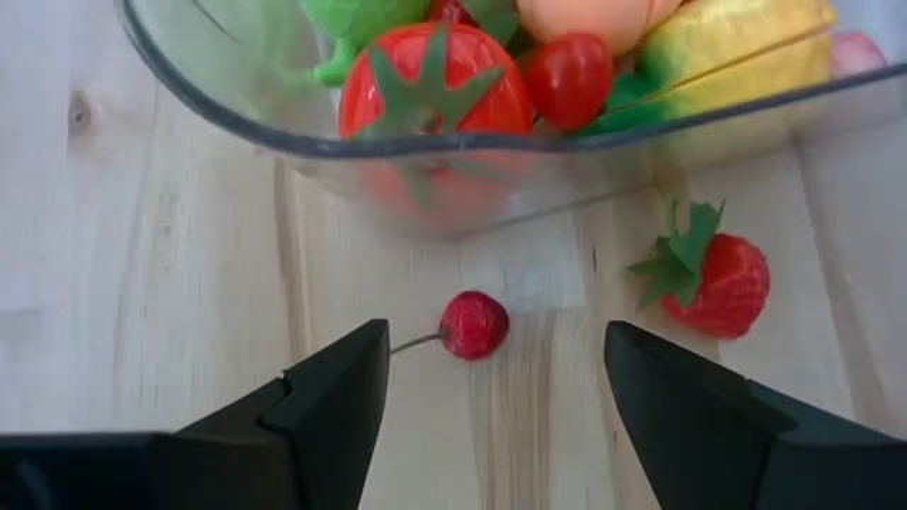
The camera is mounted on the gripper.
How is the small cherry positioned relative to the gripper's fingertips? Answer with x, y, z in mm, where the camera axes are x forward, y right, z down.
43, -4, 3
